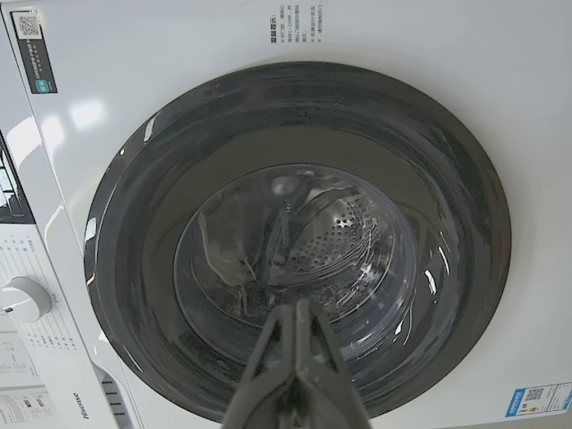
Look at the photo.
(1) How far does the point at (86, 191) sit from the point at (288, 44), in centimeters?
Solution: Roughly 24.0 centimeters.
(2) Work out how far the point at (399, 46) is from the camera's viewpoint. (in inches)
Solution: 15.1 inches or so.
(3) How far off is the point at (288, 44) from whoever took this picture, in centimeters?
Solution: Roughly 38.1 centimeters.
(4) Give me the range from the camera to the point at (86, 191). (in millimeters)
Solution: Approximately 405 millimeters.
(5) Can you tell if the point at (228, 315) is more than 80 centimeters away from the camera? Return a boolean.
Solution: False
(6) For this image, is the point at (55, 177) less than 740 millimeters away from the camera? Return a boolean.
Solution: True
